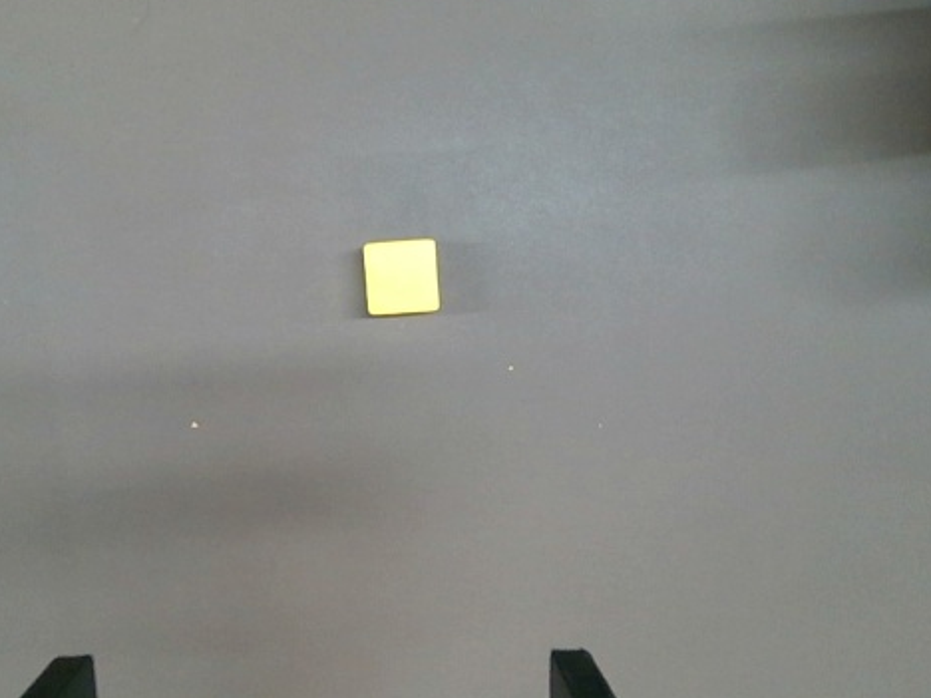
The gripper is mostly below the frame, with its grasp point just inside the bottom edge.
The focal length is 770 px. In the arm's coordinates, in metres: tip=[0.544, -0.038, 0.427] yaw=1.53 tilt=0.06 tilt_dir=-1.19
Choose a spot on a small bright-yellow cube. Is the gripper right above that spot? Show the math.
Small bright-yellow cube: at (402, 285)
Going straight down, the gripper lands at: (386, 385)
Error right in the picture ≈ 0.013 m
Error up in the picture ≈ 0.077 m
Picture right, in the arm's axes = (cos(yaw), sin(yaw)) = (cos(1.53), sin(1.53)) = (0.041, 0.999)
Picture up, in the arm's axes = (-sin(yaw), cos(yaw)) = (-0.999, 0.041)
Move = error right · picture right + error up · picture up = 0.013 · (0.041, 0.999) + 0.077 · (-0.999, 0.041) = (-0.076, 0.016) m
New position = tip + move = (0.544, -0.038) + (-0.076, 0.016) = (0.468, -0.022) m
Distance to move = √((-0.076)² + 0.016²) = 0.078 m
Lined up (within 0.02 m)? 0.078 ≥ 0.02, so no
